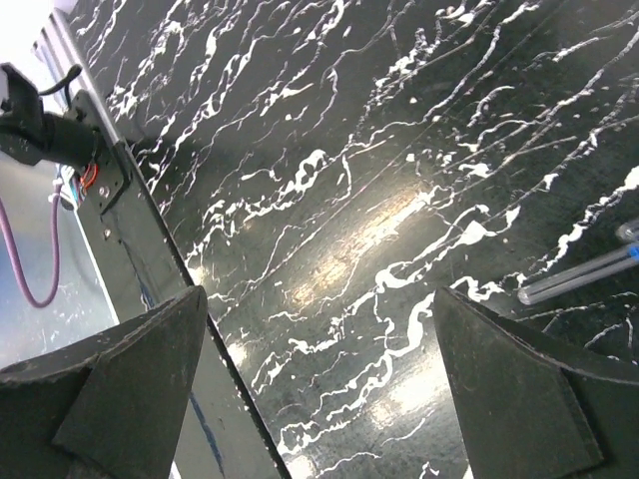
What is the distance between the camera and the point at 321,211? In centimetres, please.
It's roughly 35.7 centimetres from the lens.
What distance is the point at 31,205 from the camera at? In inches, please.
24.7 inches, roughly.
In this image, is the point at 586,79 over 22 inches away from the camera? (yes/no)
no
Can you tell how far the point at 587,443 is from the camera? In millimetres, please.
63 millimetres.
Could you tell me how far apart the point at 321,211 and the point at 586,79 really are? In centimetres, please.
I'd say 22.0 centimetres.
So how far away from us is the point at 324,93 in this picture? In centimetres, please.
About 36.8 centimetres.
